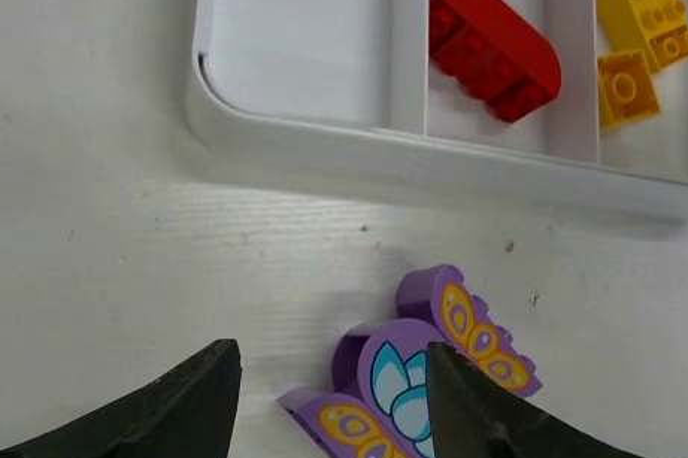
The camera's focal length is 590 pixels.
**Question:** If a cloth is pulled across the picture starting from the right edge, which gets covered first: the purple lego near <433, 296> or the yellow brick near <629, 94>?
**Answer:** the yellow brick

**Question:** If the yellow brick near <629, 94> were nudged slightly to the left from the camera's view, would the yellow brick near <629, 94> and the purple lego near <433, 296> end up further apart or closer together?
**Answer:** closer together

